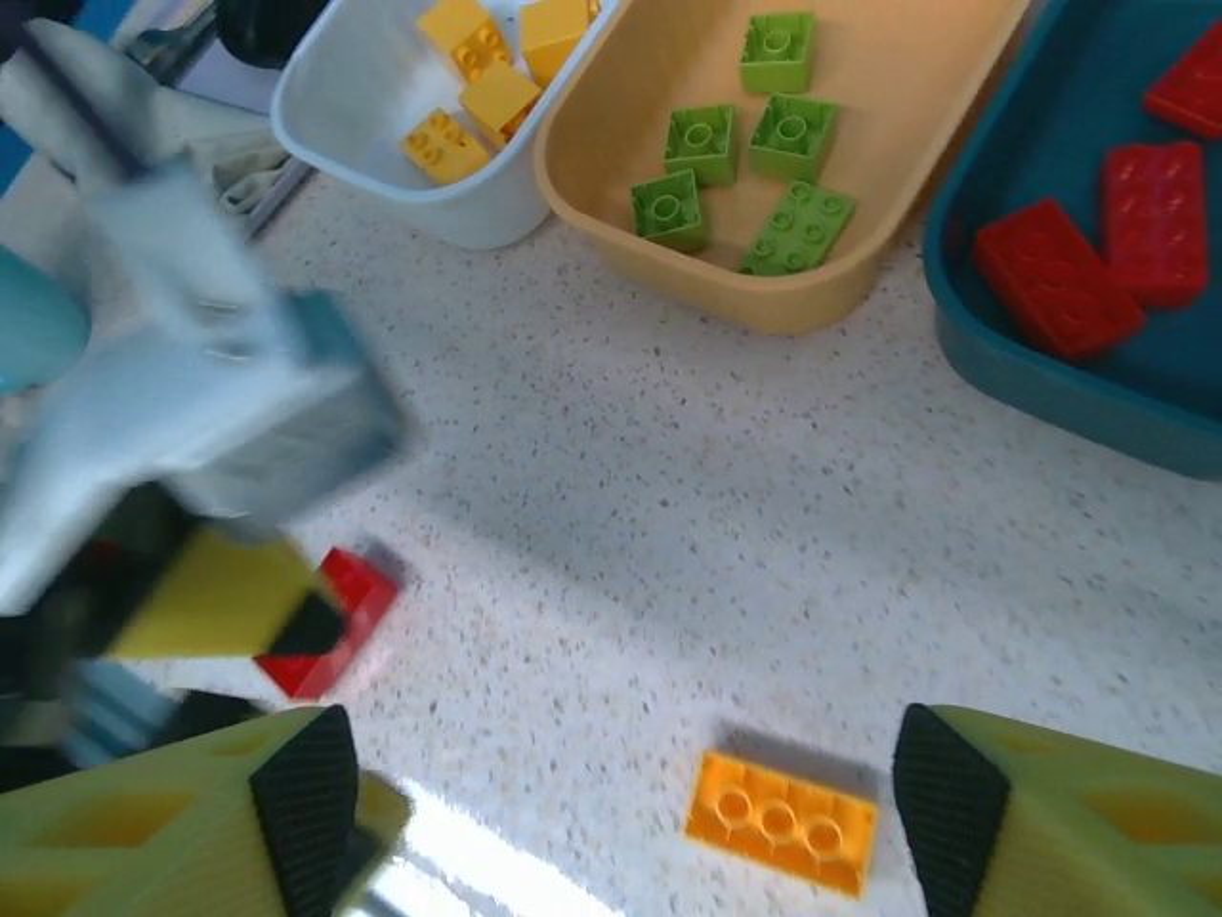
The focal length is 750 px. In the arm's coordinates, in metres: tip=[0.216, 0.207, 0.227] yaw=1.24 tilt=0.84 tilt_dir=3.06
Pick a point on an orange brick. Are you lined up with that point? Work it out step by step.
Orange brick: pixel (783, 824)
Where the gripper would land, going straight down: (772, 737)
Error right in the image ≈ 0.003 m
Error up in the image ≈ -0.028 m
Image right, in the arm's axes = (cos(yaw), sin(yaw)) = (cos(1.24), sin(1.24)) = (0.325, 0.946)
Image up, in the arm's axes = (-sin(yaw), cos(yaw)) = (-0.946, 0.325)
Move = error right × image right + error up × image up = 0.003 × (0.325, 0.946) + (-0.028) × (-0.946, 0.325) = (0.027, -0.006) m
Goal = tip + move = (0.216, 0.207) + (0.027, -0.006) = (0.243, 0.201) m
Length of the move = √(0.027² + (-0.006)²) = 0.028 m
Lined up (within 0.02 m)? 0.028 ≥ 0.02, so no
